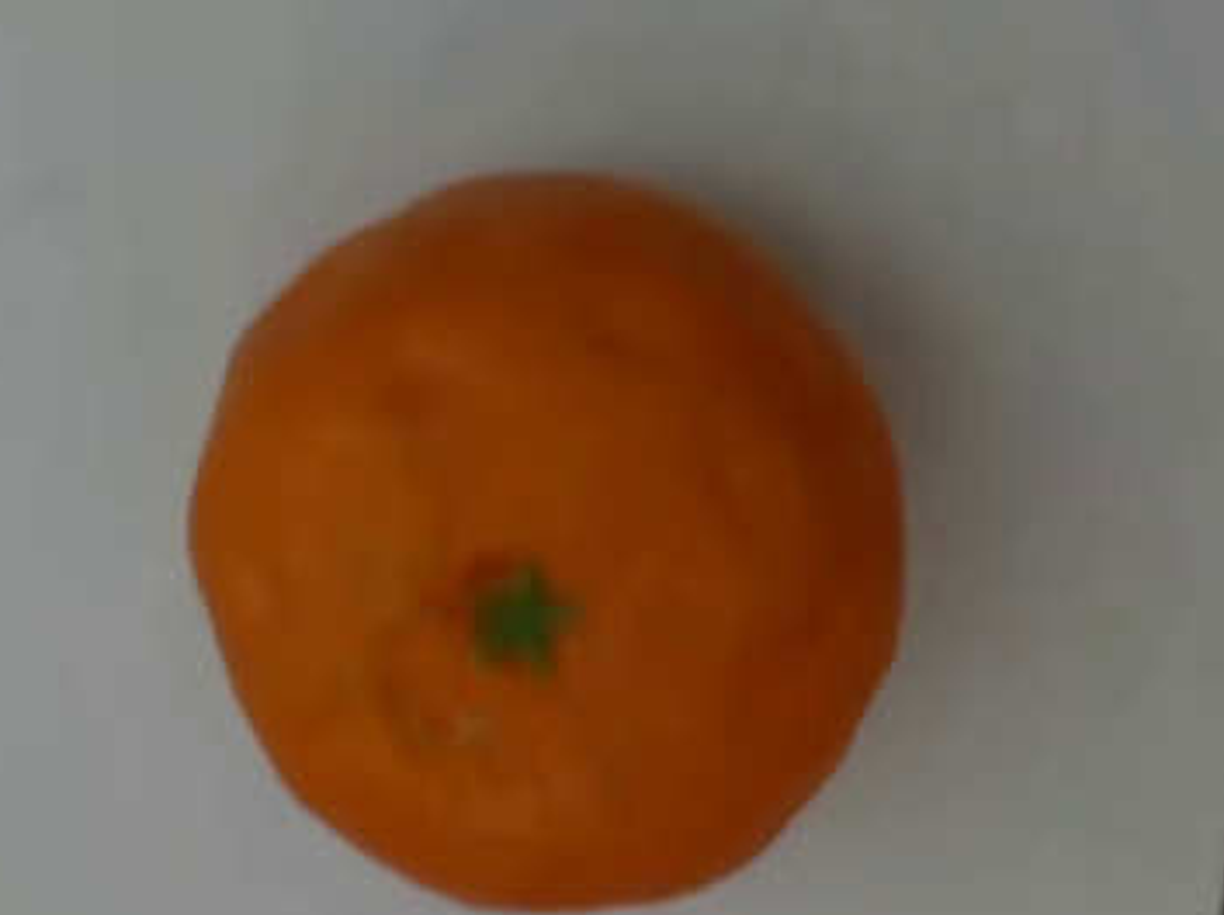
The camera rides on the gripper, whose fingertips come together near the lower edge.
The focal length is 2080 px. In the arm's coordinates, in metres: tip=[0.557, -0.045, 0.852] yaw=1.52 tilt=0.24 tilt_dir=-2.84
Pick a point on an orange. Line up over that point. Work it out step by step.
Orange: at (546, 528)
Where the gripper would land: (527, 557)
Error right in the image ≈ 0.002 m
Error up in the image ≈ 0.002 m
Image right, in the arm's axes = (cos(yaw), sin(yaw)) = (cos(1.52), sin(1.52)) = (0.051, 0.999)
Image up, in the arm's axes = (-sin(yaw), cos(yaw)) = (-0.999, 0.051)
Move = error right · image right + error up · image up = 0.002 · (0.051, 0.999) + 0.002 · (-0.999, 0.051) = (-0.002, 0.002) m
Goal = tip + move = (0.557, -0.045) + (-0.002, 0.002) = (0.555, -0.043) m
Distance to move = √((-0.002)² + 0.002²) = 0.003 m
Lined up before the move (within 0.02 m)? 0.003 < 0.02, so yes
